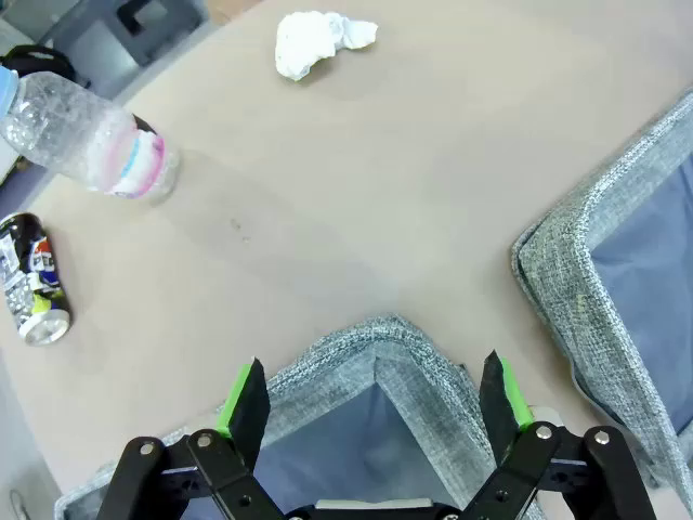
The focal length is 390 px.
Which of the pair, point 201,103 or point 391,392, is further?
point 201,103

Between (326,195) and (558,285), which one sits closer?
(558,285)

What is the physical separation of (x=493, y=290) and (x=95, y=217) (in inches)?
12.45

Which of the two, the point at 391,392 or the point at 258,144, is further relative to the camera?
the point at 258,144

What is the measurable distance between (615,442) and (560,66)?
0.877 ft

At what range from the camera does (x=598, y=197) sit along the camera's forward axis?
0.461 feet

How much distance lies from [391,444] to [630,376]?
14.5 centimetres

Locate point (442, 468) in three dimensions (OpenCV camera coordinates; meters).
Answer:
(0.056, 0.125, 0.217)

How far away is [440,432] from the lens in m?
0.22

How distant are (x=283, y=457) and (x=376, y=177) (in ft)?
0.64

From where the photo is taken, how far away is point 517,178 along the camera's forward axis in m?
0.24

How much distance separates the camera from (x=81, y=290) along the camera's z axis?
0.921ft

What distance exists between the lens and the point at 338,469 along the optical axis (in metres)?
0.23

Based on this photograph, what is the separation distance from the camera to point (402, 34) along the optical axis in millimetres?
260

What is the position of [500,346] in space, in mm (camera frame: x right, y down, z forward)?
(92, 49, 227)

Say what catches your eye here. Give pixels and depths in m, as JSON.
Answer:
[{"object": "crumpled white paper ball", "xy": [319, 41], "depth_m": 0.235}, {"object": "dark printed can", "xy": [31, 280], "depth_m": 0.253}, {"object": "pink label", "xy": [143, 166], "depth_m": 0.227}]

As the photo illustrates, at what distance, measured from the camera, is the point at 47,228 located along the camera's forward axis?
296 mm

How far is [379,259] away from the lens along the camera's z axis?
0.804ft
